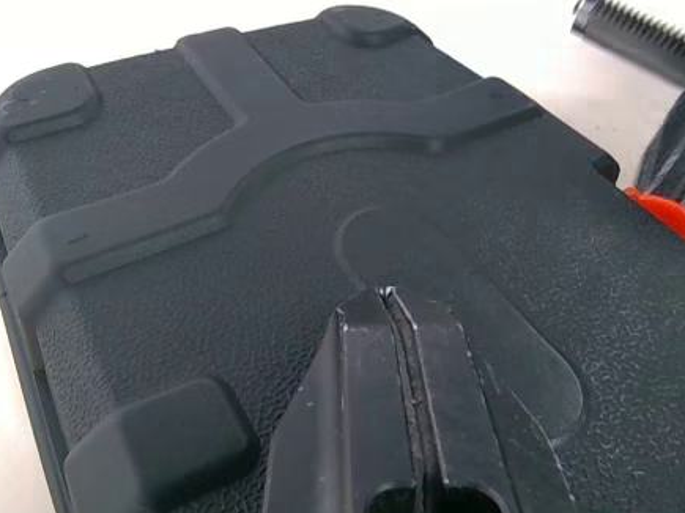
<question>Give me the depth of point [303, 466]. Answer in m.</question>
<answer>0.061</answer>
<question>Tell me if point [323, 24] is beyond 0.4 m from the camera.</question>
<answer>no</answer>
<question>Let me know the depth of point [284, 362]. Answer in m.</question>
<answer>0.106</answer>
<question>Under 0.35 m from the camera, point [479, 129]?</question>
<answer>yes</answer>
